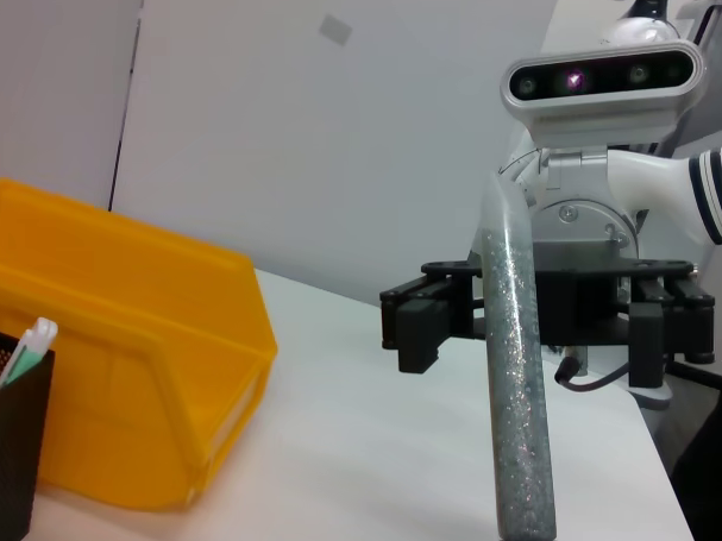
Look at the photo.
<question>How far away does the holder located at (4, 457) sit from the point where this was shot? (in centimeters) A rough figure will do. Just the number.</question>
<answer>32</answer>
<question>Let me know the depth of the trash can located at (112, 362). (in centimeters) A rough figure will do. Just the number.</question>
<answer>37</answer>
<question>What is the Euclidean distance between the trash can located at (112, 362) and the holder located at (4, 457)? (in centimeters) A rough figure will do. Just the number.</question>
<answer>7</answer>
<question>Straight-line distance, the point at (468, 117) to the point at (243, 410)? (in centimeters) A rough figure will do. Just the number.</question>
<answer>42</answer>
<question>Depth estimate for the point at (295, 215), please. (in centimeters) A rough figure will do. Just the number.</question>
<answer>80</answer>
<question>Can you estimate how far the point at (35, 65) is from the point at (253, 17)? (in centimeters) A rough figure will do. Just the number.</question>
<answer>23</answer>
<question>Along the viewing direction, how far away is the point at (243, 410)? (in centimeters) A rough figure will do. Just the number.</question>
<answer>47</answer>
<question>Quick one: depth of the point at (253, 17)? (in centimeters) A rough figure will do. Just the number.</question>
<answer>74</answer>
